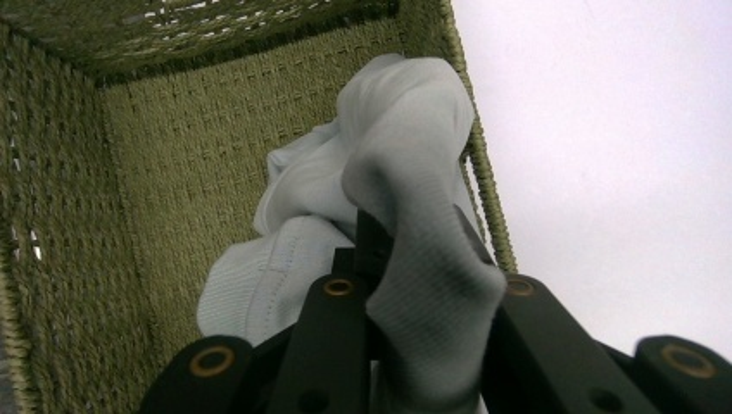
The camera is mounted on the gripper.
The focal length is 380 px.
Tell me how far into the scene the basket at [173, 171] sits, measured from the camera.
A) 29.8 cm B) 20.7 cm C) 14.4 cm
A
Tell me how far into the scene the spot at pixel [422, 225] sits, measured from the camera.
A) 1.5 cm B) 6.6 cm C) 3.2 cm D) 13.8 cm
B
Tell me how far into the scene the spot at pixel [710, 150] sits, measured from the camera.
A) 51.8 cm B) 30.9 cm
B
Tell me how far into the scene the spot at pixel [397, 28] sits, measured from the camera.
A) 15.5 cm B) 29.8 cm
B
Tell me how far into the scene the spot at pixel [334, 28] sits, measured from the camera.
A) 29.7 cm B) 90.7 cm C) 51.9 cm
A
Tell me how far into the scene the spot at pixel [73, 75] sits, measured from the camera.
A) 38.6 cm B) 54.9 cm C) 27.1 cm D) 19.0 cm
C
